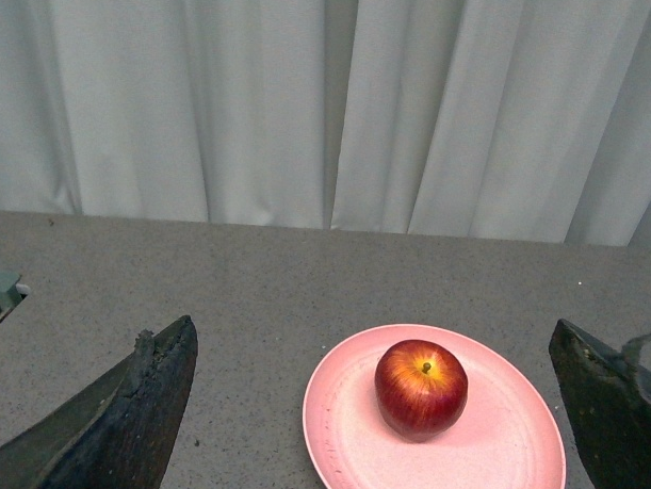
The camera is separated from pixel [36, 223] by 26.4 in.
From pixel [486, 142] to pixel [622, 368] it is 23.0 in.
Along the camera's viewing axis, pixel [327, 234] is 27.0 in out.
